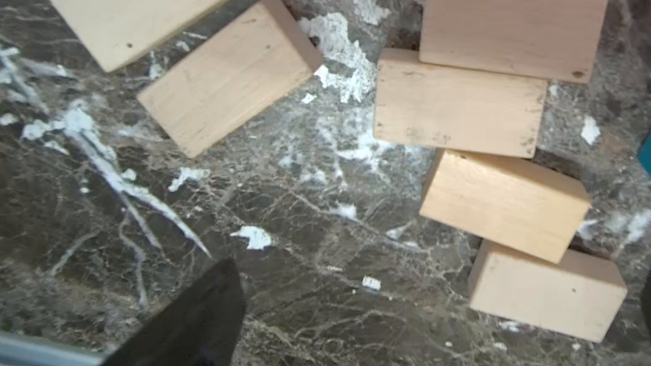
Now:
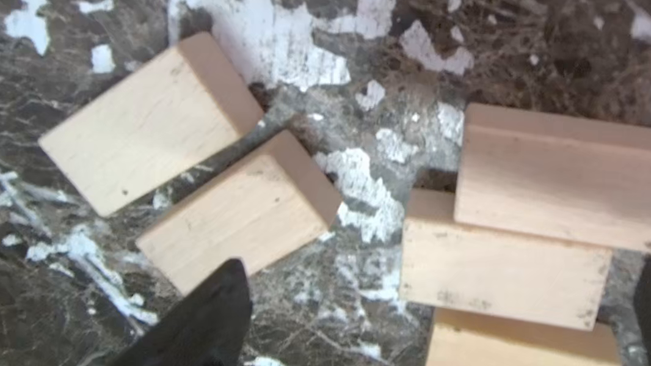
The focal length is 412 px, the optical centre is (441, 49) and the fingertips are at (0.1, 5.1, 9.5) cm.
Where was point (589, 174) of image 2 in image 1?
[528, 11]
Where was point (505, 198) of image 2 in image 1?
[460, 36]
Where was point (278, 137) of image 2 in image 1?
out of view
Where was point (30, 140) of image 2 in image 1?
[33, 14]
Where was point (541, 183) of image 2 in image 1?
[490, 22]
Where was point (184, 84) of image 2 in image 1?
out of view
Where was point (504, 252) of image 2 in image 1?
[460, 87]
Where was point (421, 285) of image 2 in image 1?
[392, 123]
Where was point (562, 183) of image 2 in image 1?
[506, 20]
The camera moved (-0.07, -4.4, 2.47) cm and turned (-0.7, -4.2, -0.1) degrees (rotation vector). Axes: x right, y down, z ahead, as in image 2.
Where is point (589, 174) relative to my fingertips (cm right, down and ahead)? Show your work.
Same point in image 1: (528, 11)
Lens distortion: small
Corrected for the turn = (528, 11) rotated by (0.7, 4.2, 0.1) degrees = (560, 5)
Shift in y = 5 - 174 = -169 px
Pixels from centre = 5 - 49 = -44 px
Depth = (focal length × move down - pixels from centre × move ahead) / shift = (412 × (-4.4) - (-44) × 2.47) / (-169) = (-1812.8 - (-108.68)) / (-169) = -1704.12 / (-169) = 10.1 cm
Right of the camera ≈ 3.6 cm
Down from the camera ≈ 2.9 cm
From the fingertips = (right, down, depth) - fingertips = (3.6, 2.9, 10.1) - (0.1, 5.1, 9.5) = (3.5, -2.2, 0.6) cm
If I closed now, would that point be between the fingertips? no
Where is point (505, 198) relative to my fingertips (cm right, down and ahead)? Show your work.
Same point in image 1: (460, 36)
Lens distortion: small
Corrected for the turn = (460, 36) rotated by (0.7, 4.2, 0.1) degrees = (490, 31)
Shift in y = 31 - 198 = -167 px
Pixels from centre = 31 - 49 = -18 px
Depth = (focal length × move down - pixels from centre × move ahead) / shift = (412 × (-4.4) - (-18) × 2.47) / (-167) = (-1812.8 - (-44.46)) / (-167) = -1768.34 / (-167) = 10.6 cm
Right of the camera ≈ 1.6 cm
Down from the camera ≈ 3.6 cm
From the fingertips = (right, down, depth) - fingertips = (1.6, 3.6, 10.6) - (0.1, 5.1, 9.5) = (1.5, -1.5, 1.1) cm
If I closed now, would that point be between the fingertips? no
